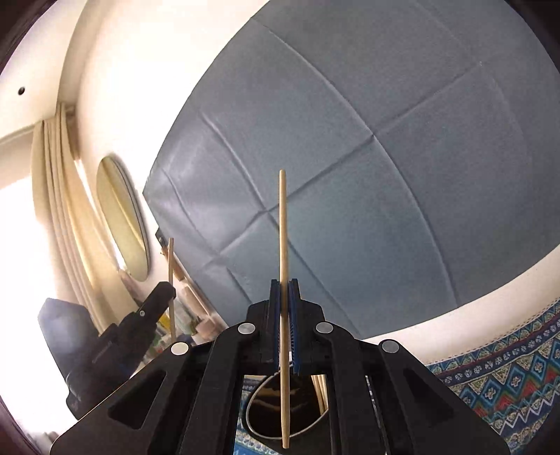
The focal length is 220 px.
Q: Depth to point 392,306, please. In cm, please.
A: 31.4 cm
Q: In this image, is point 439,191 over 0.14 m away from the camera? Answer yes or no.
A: yes
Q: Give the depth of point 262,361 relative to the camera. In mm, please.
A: 68 mm
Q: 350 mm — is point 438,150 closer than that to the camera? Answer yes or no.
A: yes
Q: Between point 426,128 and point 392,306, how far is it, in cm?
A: 27.9 cm
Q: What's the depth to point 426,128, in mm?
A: 199 mm
